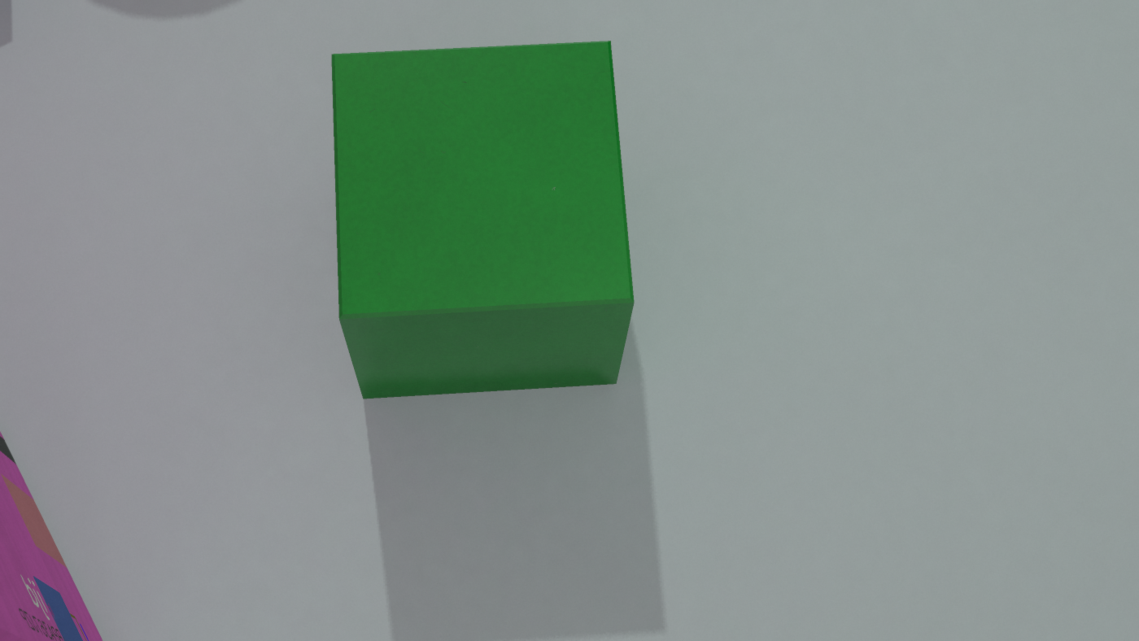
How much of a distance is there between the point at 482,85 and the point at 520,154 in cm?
1.2

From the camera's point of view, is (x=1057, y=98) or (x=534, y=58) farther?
(x=1057, y=98)

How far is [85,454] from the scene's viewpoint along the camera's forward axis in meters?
0.263

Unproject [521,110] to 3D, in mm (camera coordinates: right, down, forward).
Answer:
(-7, -31, 240)

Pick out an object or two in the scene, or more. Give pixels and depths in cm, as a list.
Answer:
- block (480, 218): 23.4 cm

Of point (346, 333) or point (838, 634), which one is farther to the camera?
point (838, 634)

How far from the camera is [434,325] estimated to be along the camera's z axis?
235mm

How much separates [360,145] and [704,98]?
0.244 ft

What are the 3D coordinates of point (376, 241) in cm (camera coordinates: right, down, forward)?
(-2.7, -1.1, 23.2)

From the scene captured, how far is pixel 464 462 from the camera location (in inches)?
10.42

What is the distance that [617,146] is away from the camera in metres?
0.238

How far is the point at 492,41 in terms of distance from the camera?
289 mm

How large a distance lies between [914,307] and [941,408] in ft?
0.058

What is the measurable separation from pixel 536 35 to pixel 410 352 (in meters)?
0.073

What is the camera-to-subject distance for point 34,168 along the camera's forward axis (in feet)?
0.913

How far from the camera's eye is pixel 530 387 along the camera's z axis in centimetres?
26.8

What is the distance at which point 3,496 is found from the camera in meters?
0.235

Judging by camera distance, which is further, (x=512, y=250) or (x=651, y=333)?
(x=651, y=333)
